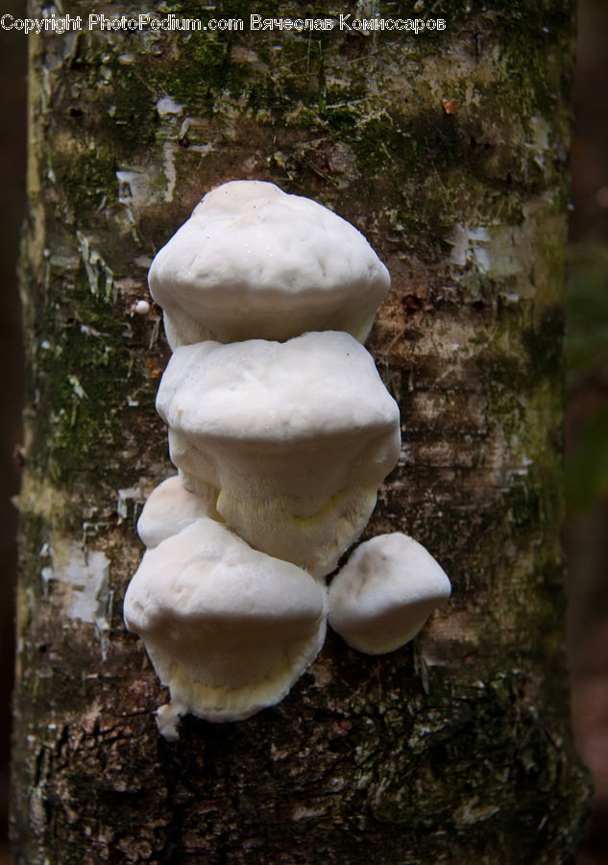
From the image, the width of the large white mushroom cap at (283, 439) is estimated at ninety-one millimetres.
The estimated distance from the large white mushroom cap at (283, 439) to the fungus cluster at (270, 457) is seventeen millimetres.
The depth at the fungus cluster at (270, 457) is three hundred eighty-nine millimetres.
The estimate for the length of the fungus cluster at (270, 457) is one hundred ninety-two millimetres.
